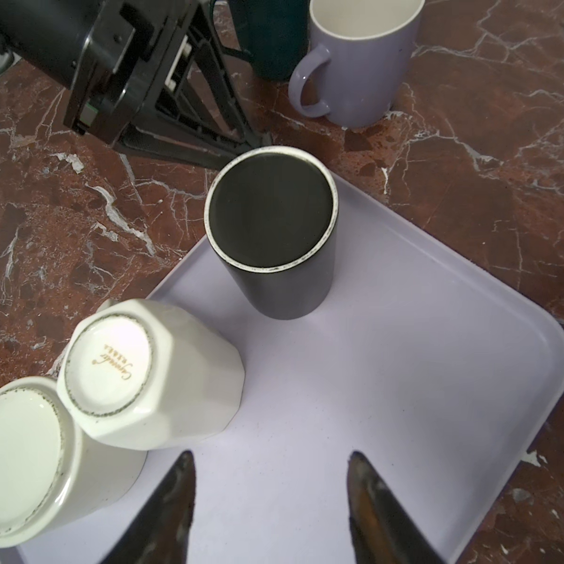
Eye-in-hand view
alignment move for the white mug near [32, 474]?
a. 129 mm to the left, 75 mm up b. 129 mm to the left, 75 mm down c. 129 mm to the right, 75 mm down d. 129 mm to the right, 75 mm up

b. 129 mm to the left, 75 mm down

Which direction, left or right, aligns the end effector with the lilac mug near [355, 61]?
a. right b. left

a. right

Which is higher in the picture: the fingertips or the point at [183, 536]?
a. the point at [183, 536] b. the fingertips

b. the fingertips

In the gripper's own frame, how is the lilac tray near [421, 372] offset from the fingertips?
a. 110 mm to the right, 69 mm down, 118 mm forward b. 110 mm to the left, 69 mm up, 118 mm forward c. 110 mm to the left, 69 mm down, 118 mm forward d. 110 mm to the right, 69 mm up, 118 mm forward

a. 110 mm to the right, 69 mm down, 118 mm forward

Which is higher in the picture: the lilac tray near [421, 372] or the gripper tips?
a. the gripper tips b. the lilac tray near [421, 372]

b. the lilac tray near [421, 372]

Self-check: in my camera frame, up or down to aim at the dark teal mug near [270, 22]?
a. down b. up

b. up

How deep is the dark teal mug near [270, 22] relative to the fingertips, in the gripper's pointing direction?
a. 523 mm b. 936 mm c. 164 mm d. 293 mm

d. 293 mm

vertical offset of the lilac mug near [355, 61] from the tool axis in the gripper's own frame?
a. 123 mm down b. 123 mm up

b. 123 mm up

